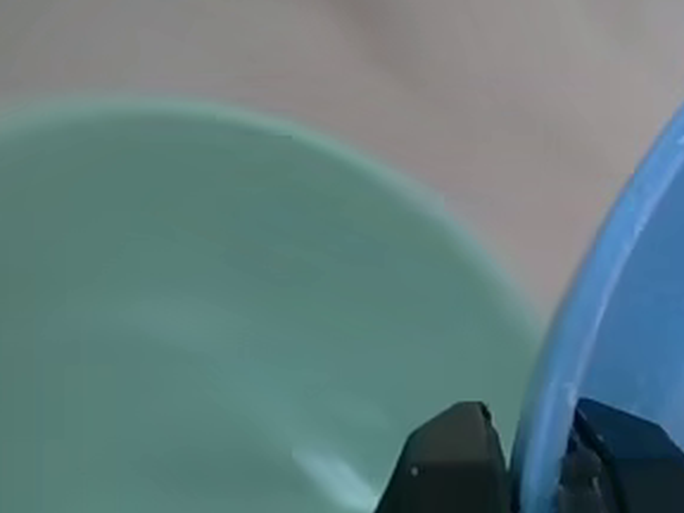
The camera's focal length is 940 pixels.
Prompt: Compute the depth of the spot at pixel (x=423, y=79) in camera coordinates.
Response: 24.0 cm

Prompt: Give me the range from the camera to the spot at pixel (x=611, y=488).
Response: 7.0 cm

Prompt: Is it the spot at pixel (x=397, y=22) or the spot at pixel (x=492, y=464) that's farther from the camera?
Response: The spot at pixel (x=397, y=22)

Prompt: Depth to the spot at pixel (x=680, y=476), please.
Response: 6.8 cm

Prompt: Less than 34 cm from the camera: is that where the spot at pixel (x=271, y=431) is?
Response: Yes

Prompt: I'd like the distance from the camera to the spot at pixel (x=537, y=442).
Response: 7.2 cm

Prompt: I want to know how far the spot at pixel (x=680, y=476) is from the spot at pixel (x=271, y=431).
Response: 11.5 cm

